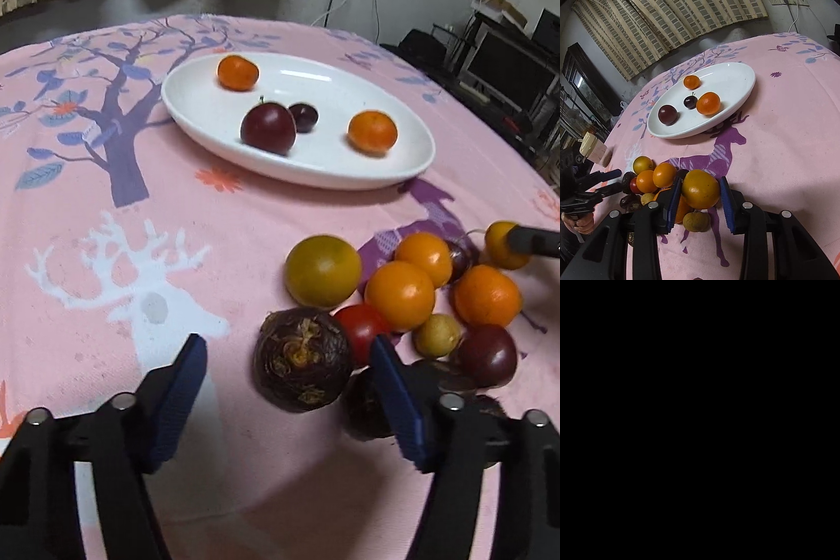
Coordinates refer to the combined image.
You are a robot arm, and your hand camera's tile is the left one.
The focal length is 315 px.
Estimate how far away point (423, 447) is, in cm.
6.2
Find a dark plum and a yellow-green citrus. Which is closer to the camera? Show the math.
Dark plum: pixel (267, 127), depth ≈ 20.1 cm
Yellow-green citrus: pixel (322, 270), depth ≈ 14.5 cm
Compare the depths: 14.5 < 20.1
Answer: yellow-green citrus
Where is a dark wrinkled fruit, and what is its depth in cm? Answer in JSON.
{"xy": [301, 360], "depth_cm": 12.0}
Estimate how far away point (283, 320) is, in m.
0.131
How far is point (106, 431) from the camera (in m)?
0.059
